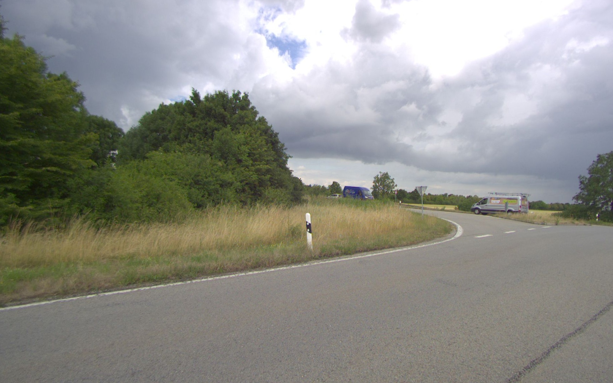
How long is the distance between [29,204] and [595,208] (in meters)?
52.0

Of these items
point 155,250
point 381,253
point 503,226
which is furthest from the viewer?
point 503,226

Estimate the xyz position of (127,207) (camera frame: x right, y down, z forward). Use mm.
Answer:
(-6099, 511, 11290)

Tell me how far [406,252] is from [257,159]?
60.1 ft

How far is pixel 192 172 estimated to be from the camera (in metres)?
18.8

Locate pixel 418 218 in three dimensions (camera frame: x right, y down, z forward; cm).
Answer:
(734, 170, 2159)

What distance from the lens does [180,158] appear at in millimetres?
19715

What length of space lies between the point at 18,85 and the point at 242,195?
1262 cm

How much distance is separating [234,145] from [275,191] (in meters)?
4.54

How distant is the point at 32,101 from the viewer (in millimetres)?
10152

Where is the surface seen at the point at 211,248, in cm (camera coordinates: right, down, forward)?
(-236, 138, 827)

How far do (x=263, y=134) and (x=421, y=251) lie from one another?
766 inches

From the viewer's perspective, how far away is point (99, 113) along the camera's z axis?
37194 millimetres

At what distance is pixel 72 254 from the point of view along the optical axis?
267 inches

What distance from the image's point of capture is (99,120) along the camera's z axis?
36.1 metres

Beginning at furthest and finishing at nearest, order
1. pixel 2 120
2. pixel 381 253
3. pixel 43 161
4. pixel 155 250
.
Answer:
pixel 43 161, pixel 2 120, pixel 381 253, pixel 155 250

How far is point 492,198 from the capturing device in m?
38.9

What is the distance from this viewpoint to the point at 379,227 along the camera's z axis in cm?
1480

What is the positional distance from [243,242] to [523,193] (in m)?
37.9

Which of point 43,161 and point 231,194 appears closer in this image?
point 43,161

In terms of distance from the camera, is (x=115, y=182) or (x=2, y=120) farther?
(x=115, y=182)

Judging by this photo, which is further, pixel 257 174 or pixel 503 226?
pixel 257 174

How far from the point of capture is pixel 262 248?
7.81 m
